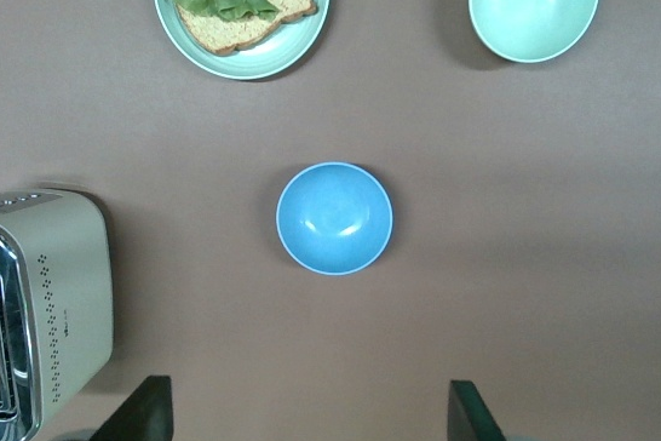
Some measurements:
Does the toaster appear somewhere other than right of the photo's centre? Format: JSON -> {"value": "yes"}
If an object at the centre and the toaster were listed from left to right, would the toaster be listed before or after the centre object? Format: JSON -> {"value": "before"}
